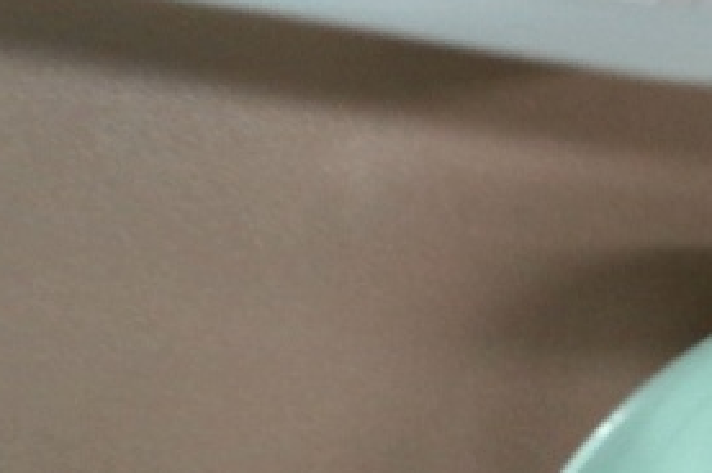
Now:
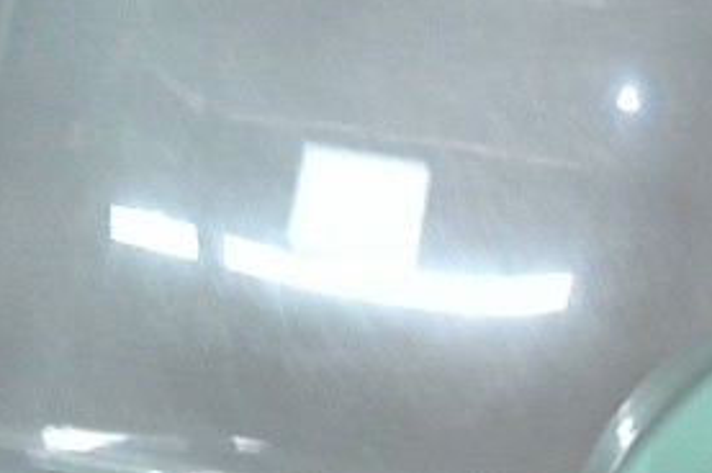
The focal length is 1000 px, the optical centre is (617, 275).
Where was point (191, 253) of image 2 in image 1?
out of view
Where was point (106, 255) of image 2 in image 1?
out of view
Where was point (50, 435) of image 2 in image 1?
out of view
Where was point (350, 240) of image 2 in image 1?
out of view
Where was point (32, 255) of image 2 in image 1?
out of view
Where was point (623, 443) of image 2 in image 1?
moved
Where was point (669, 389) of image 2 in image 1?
moved
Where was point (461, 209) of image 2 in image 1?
out of view
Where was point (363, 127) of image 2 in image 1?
out of view
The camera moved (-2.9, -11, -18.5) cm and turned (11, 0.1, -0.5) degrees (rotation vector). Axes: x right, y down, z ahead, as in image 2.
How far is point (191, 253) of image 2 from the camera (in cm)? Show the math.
Match in image 1: out of view, so can't triangulate
Estimated depth ≈ 35.3 cm
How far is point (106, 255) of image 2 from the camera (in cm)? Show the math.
Match in image 1: out of view, so can't triangulate
Estimated depth ≈ 35.3 cm
